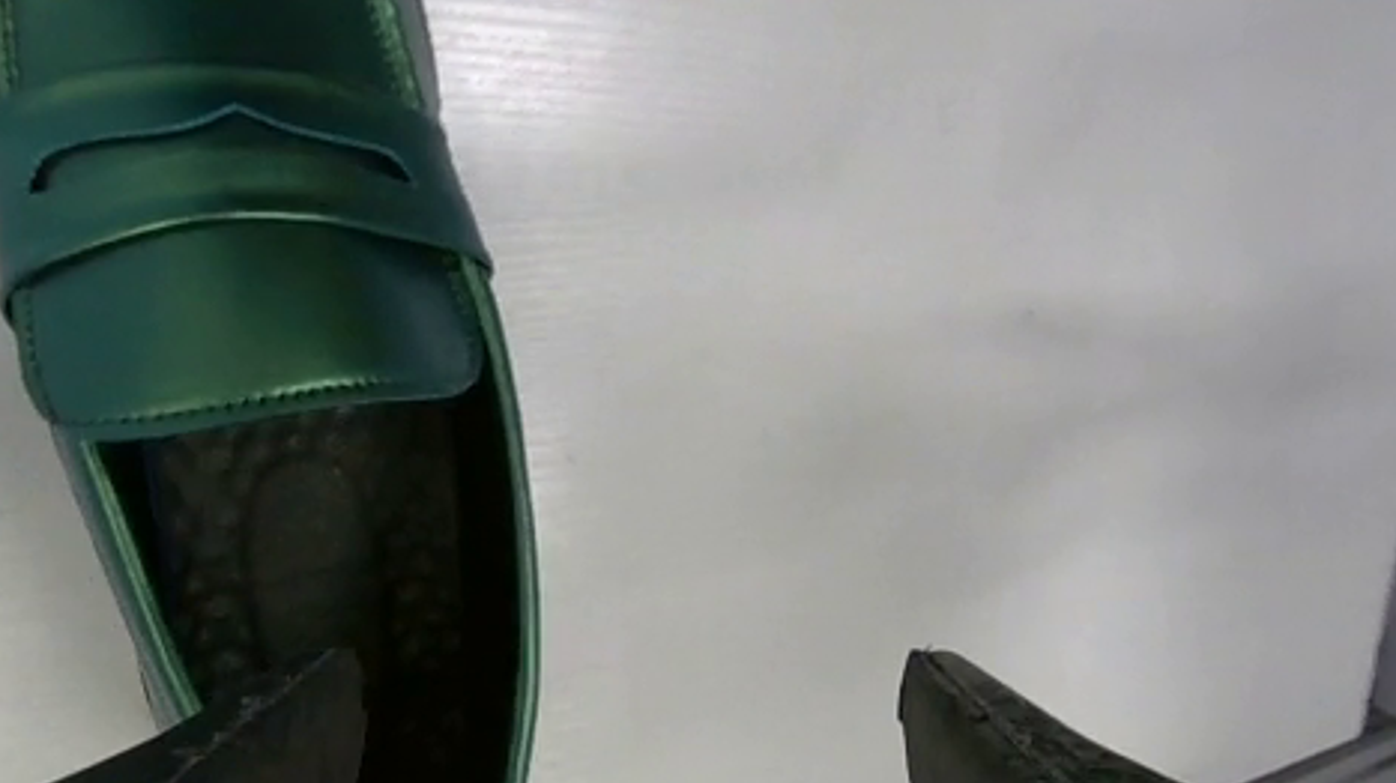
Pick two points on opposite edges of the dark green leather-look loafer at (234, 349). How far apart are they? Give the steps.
Real span: about 8.7 cm
Opposite edges: (40, 408), (489, 272)
Span in pixels = sqrt((489 - 40)^2 + (408 - 272)^2) = 469 px
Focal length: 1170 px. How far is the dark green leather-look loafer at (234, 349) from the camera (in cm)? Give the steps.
Depth = focal length * real span / span in pixels = 1170 * 8.7 / 469 = 21.7 cm
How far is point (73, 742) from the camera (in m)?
0.28
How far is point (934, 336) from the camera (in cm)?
39.0
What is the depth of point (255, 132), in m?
0.20
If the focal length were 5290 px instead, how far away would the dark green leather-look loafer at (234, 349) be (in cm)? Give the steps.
Depth = focal length * real span / span in pixels = 5290 * 8.7 / 469 = 98.1 cm
